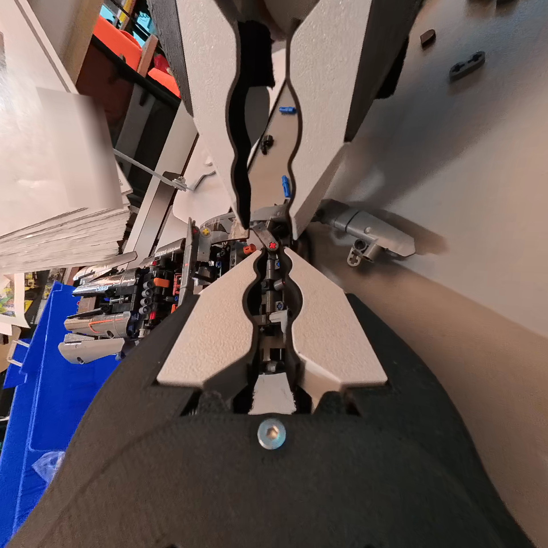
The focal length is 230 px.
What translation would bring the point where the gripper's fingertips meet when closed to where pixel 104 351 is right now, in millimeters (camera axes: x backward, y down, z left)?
(-74, 92, 167)

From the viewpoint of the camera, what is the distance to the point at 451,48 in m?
0.141

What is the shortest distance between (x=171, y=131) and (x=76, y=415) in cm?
50.9

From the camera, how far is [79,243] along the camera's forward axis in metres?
0.181

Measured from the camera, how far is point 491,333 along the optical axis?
10.2 cm

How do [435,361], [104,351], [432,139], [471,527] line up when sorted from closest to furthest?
[471,527]
[435,361]
[432,139]
[104,351]

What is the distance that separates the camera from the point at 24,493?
30.8 centimetres

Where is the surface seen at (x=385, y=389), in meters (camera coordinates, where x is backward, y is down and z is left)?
(-0.062, 0.031, -0.030)

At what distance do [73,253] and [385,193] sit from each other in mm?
240

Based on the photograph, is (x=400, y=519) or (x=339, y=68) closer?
(x=400, y=519)

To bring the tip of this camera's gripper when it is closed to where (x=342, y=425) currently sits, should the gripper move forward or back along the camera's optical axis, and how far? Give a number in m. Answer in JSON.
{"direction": "back", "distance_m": 0.101}

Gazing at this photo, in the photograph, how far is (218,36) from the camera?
0.086m

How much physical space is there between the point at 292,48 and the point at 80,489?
0.438ft

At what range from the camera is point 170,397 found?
6.0cm

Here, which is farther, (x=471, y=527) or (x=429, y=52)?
(x=429, y=52)

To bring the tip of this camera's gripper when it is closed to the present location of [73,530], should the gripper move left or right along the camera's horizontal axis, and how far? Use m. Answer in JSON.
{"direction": "left", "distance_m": 0.033}

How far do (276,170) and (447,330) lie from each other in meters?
0.192

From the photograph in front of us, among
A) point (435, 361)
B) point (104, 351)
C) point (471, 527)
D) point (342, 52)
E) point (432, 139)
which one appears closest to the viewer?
point (471, 527)

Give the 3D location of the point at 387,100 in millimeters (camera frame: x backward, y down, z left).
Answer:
(-162, -122, -80)

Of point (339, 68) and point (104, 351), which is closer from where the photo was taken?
point (339, 68)

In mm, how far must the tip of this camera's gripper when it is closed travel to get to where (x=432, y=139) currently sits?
115

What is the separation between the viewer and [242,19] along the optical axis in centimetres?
8.9

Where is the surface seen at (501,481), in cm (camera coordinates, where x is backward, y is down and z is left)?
(-9.1, 8.2, -9.0)

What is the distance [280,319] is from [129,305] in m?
0.162

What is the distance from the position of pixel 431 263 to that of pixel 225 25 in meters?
0.138

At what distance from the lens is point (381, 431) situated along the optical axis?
0.049m

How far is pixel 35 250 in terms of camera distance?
7.26 inches
